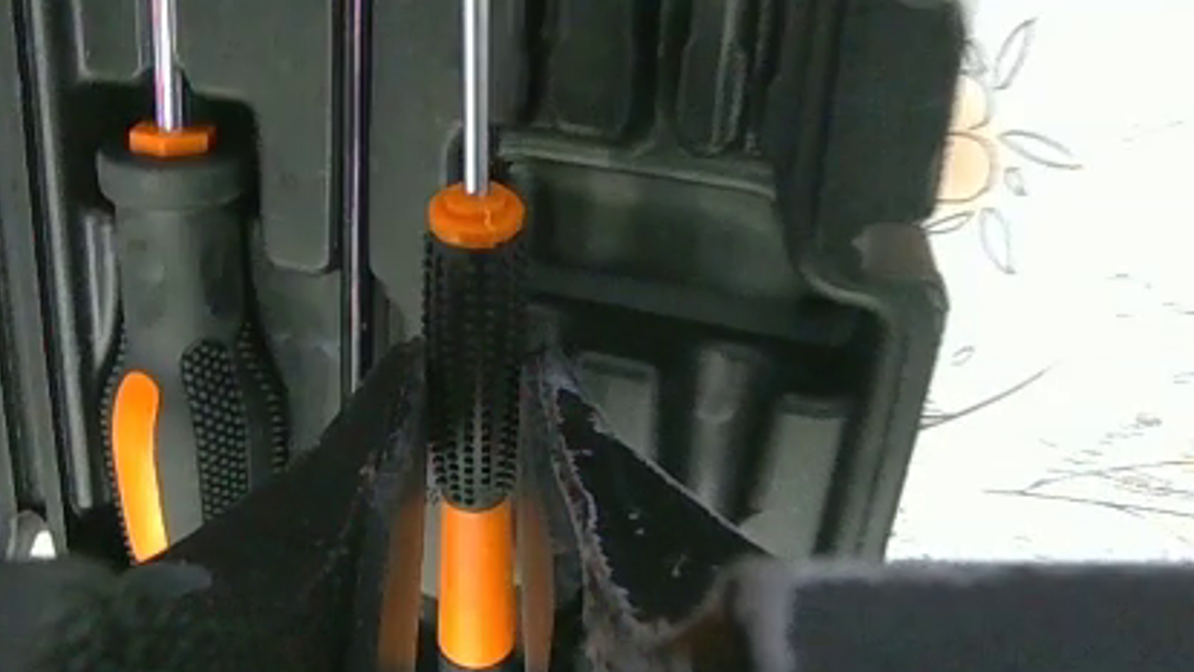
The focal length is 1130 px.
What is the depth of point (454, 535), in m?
0.15
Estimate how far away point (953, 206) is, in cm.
16.7
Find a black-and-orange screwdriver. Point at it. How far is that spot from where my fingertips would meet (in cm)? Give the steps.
Where the fingertips would meet: at (475, 373), depth ≈ 14.9 cm
Black-and-orange screwdriver: at (480, 217), depth ≈ 13.3 cm
Ahead = object depth - fingertip depth = 13.3 - 14.9 = -1.6 cm
Right of the fingertips ≈ 0.1 cm
Down from the fingertips ≈ -2.0 cm
Straight-line distance = sqrt(ahead^2 + right^2 + down^2) = sqrt((-1.6)^2 + 0.1^2 + (-2.0)^2) = 2.6 cm
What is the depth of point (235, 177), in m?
0.19
